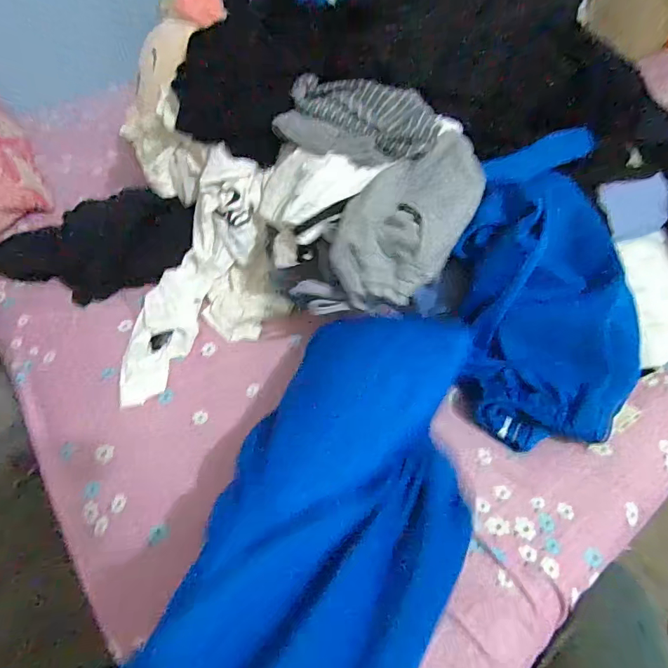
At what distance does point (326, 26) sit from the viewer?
0.79 metres

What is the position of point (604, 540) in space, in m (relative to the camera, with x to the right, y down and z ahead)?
(0.307, 0.235, 0.504)

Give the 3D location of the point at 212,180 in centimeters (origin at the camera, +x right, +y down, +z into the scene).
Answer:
(-18.6, -23.6, 68.3)

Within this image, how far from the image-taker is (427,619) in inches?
13.46

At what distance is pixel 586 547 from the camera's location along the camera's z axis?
0.50 metres

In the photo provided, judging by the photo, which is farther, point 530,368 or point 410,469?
point 530,368

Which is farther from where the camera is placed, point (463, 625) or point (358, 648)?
point (463, 625)

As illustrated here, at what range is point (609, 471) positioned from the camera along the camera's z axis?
21.48 inches

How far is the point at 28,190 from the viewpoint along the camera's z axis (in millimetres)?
837

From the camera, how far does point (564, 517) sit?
1.673 feet

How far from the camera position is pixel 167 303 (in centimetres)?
69.7

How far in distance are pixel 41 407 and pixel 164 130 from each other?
1.515ft

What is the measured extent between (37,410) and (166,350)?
0.596 feet

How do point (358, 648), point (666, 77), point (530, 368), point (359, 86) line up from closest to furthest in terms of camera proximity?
point (358, 648) → point (530, 368) → point (359, 86) → point (666, 77)

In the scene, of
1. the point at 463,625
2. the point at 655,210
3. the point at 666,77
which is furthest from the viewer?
the point at 666,77

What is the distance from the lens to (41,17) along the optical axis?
1.08 meters

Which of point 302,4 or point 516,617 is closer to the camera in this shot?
point 516,617

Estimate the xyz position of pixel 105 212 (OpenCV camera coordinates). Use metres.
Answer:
(-0.392, -0.209, 0.762)

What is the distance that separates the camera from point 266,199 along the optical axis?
26.59 inches

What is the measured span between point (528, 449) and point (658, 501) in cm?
16.7

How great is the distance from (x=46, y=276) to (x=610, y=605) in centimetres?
91.7

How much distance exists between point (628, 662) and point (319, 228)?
22.01 inches

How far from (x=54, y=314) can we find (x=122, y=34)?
0.91 meters
